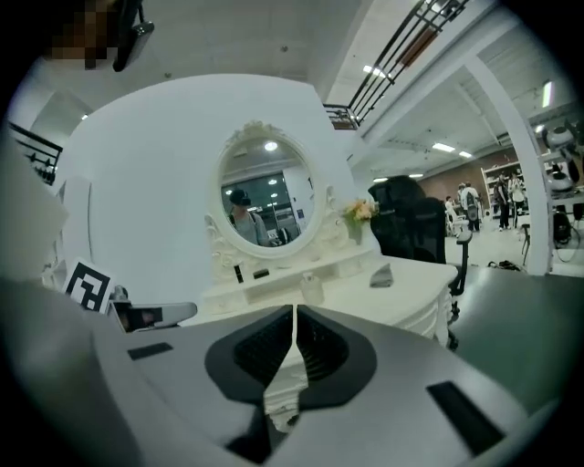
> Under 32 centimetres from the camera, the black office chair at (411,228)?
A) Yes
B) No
B
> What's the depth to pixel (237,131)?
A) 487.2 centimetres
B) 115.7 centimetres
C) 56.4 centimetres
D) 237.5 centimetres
C
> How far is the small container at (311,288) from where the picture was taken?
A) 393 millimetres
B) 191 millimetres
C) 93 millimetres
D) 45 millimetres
A
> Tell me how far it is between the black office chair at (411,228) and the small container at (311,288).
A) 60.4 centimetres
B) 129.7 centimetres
A
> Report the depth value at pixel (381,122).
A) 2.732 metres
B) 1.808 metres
B
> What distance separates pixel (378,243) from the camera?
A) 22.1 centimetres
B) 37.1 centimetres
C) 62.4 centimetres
C
